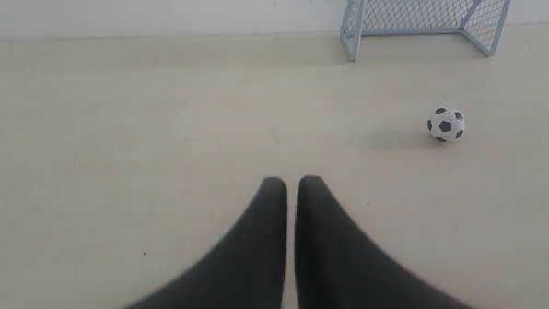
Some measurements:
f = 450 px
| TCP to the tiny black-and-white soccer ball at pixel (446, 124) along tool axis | 311 millimetres |
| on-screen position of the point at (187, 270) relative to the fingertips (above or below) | Below |
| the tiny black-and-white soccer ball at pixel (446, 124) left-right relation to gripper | Right |
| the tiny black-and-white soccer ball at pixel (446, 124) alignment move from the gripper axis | 148 millimetres to the right; 97 millimetres down |
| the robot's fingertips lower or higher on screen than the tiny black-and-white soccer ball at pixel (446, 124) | Lower |
